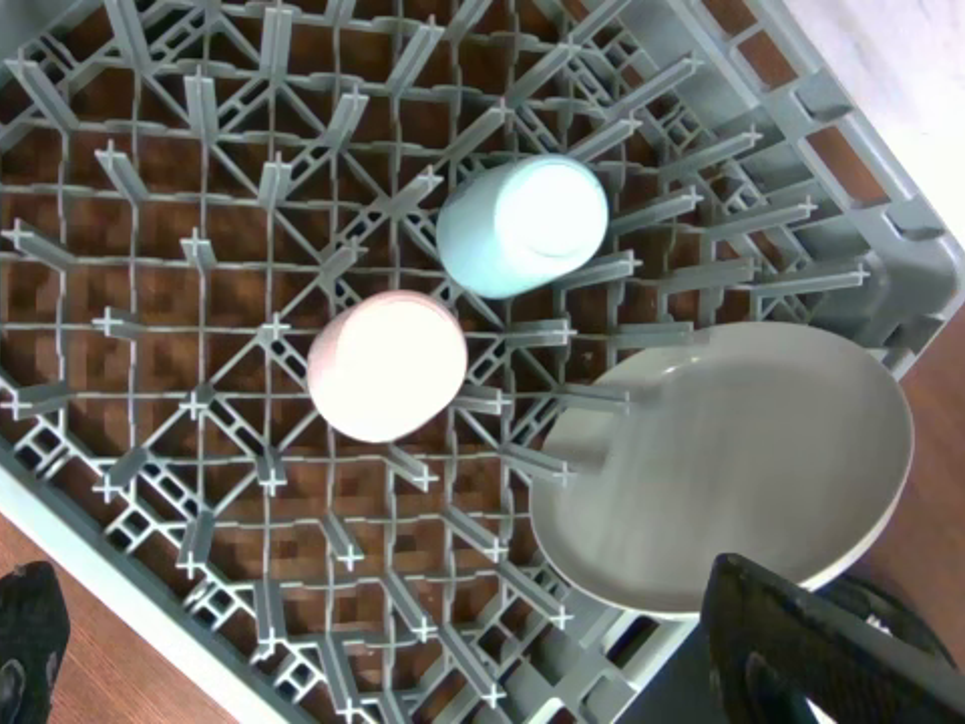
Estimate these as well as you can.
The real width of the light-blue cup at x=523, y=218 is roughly 6 centimeters.
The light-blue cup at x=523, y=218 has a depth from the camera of 31 centimeters.
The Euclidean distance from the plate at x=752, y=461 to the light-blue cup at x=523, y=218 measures 18 centimeters.
